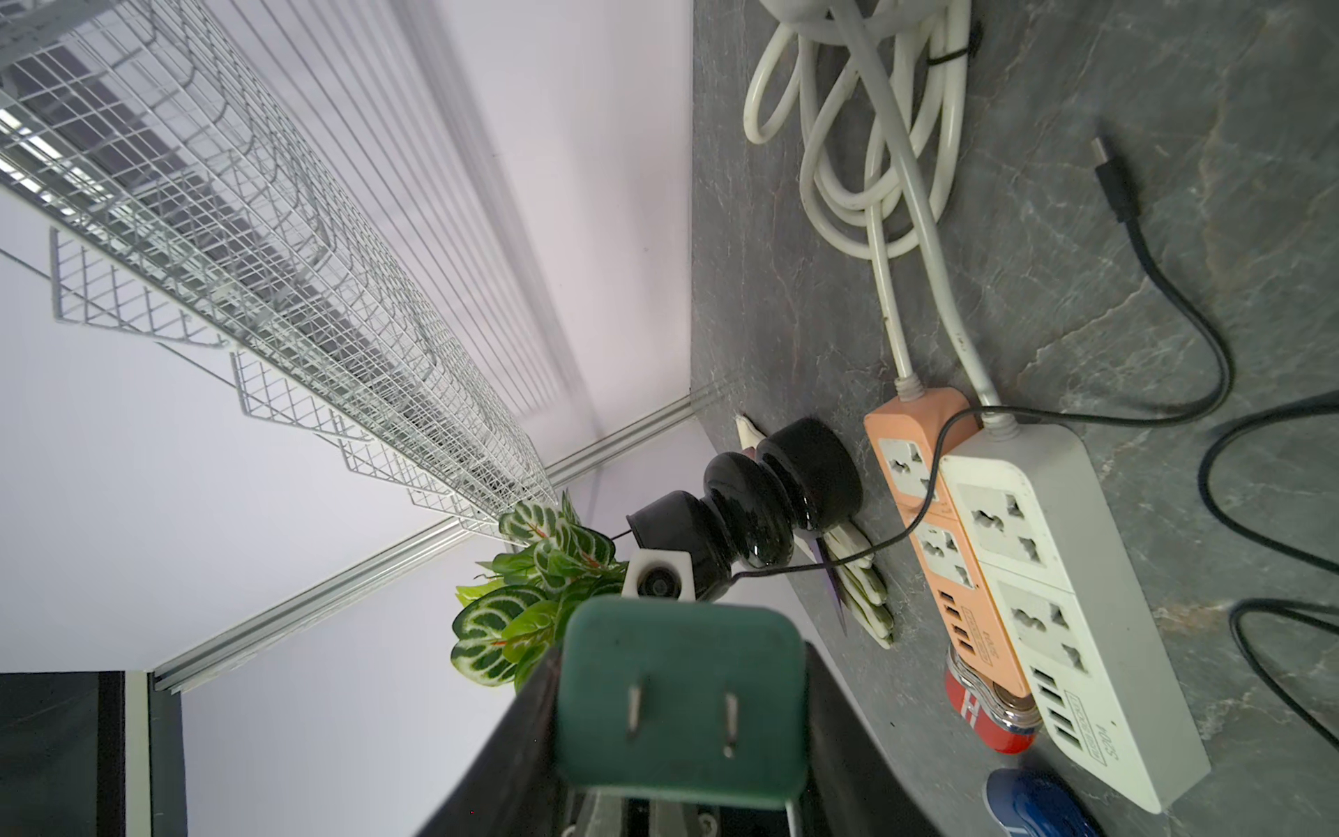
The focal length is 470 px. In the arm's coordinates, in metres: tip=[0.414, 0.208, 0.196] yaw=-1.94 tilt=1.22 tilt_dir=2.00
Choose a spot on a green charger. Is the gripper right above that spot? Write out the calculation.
Green charger: pixel (682, 652)
Spot straight below the gripper: (1284, 293)
Gap right in the picture ≈ -0.005 m
Gap up in the picture ≈ 0.022 m (measured parallel to the ground, though from here the point appears below the landing spot)
Picture right, in the arm's axes = (cos(yaw), sin(yaw)) = (cos(-1.94), sin(-1.94)) = (-0.361, -0.933)
Picture up, in the arm's axes = (-sin(yaw), cos(yaw)) = (0.933, -0.361)
Move = gap right × picture right + gap up × picture up = -0.005 × (-0.361, -0.933) + 0.022 × (0.933, -0.361) = (0.022, -0.003) m
Target = tip + move = (0.414, 0.208) + (0.022, -0.003) = (0.436, 0.205) m
Distance to move = √(0.022² + (-0.003)²) = 0.022 m
Lined up (within 0.02 m)? 0.022 ≥ 0.02, so no
